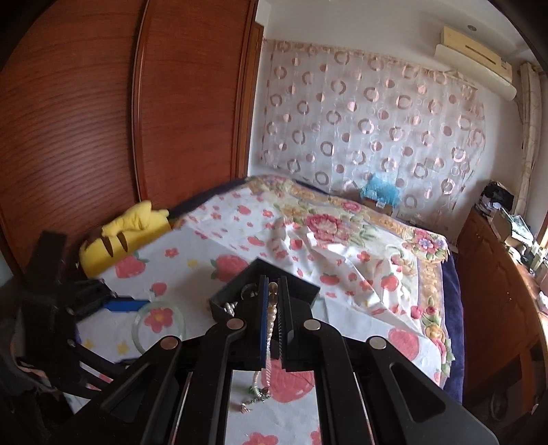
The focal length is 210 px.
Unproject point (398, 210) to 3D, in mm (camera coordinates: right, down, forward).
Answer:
(1191, -197, 1744)

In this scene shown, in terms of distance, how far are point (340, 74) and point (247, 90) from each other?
0.995 metres

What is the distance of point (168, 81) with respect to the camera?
0.674m

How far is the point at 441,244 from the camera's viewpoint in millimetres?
988

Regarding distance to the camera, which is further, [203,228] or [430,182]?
[430,182]

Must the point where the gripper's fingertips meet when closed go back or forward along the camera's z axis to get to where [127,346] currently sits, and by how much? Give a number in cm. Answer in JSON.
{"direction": "forward", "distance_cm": 10.8}

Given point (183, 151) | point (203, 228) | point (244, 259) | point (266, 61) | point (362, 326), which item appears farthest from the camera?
point (266, 61)

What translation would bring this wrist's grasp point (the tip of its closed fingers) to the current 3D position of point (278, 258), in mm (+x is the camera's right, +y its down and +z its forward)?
(21, 66, 655)

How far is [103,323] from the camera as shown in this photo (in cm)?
25.2

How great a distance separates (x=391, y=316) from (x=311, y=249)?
48.7 cm

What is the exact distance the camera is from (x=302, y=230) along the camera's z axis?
39.81 inches

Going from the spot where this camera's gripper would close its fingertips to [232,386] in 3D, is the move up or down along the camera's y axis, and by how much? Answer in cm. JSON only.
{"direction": "down", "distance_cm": 17.5}

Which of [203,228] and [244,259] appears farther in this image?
[203,228]

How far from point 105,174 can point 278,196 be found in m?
0.979

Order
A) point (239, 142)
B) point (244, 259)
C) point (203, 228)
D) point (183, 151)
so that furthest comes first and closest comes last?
point (239, 142) → point (183, 151) → point (203, 228) → point (244, 259)

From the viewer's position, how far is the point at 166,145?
84.0 centimetres

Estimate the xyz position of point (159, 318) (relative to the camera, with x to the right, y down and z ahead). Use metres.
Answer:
(-0.190, 0.147, 0.296)

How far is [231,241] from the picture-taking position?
81.7cm

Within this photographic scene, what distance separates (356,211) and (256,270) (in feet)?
3.510

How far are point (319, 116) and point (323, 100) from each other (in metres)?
0.166

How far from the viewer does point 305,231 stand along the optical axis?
3.263ft

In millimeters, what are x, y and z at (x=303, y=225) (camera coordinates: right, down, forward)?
(161, -28, 1095)

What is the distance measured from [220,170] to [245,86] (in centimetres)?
57.4

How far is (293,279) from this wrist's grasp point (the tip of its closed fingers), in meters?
0.222

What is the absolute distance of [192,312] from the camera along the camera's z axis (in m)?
0.319

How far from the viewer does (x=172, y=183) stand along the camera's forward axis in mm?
969

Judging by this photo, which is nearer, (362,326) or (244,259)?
(362,326)
